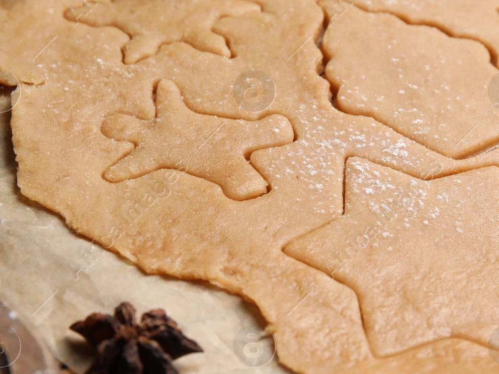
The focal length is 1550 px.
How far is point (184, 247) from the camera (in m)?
0.38
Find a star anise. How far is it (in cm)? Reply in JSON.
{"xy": [134, 348], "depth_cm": 34.6}
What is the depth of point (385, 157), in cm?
40.7
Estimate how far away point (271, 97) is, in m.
0.42
